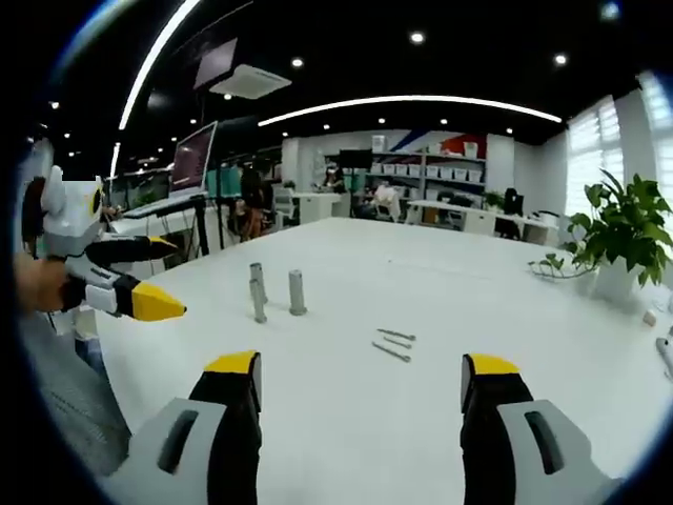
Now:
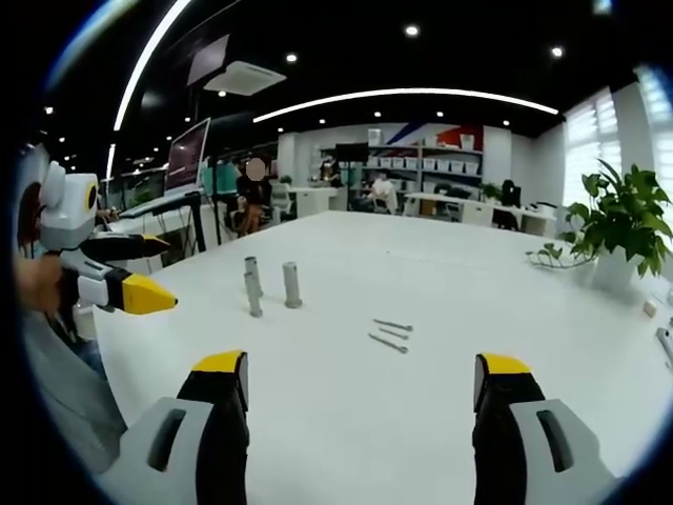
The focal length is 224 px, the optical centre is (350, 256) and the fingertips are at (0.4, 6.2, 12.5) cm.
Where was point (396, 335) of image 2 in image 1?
[399, 344]
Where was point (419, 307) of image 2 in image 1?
[421, 315]
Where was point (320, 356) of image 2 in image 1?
[324, 363]
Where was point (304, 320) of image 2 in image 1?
[309, 327]
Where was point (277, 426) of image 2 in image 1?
[283, 429]
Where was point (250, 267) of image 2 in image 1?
[256, 274]
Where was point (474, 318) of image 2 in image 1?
[475, 326]
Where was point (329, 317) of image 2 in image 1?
[333, 325]
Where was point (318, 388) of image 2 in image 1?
[322, 394]
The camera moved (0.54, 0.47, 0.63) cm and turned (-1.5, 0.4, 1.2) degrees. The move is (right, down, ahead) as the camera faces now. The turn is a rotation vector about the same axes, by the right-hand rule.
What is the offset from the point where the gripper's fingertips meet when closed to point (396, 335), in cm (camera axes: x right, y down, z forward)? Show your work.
Match in image 1: (399, 344)
Lens distortion: small
With the camera's turn undone = (399, 344) rotated by (1.5, -0.4, -1.2) degrees = (399, 336)
Parallax in x = 399 - 396 = 3 px, too small to triangulate
Depth by eye ~ 25.5 cm
Right of the camera ~ 5.5 cm
Down from the camera ~ 9.5 cm
Offset = (right, down, depth) - fingertips = (5.5, 9.5, 25.5) - (0.4, 6.2, 12.5) = (5.1, 3.3, 13.0) cm
Between the fingers? no
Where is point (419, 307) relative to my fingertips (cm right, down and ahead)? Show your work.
Match in image 1: (421, 315)
Lens distortion: small
With the camera's turn undone = (421, 315) rotated by (1.5, -0.4, -1.2) degrees = (420, 307)
Parallax in x = 420 - 419 = 1 px, too small to triangulate
Depth by eye ~ 31.2 cm
Right of the camera ~ 10.1 cm
Down from the camera ~ 7.5 cm
Offset = (right, down, depth) - fingertips = (10.1, 7.5, 31.2) - (0.4, 6.2, 12.5) = (9.7, 1.3, 18.7) cm
Between the fingers? no
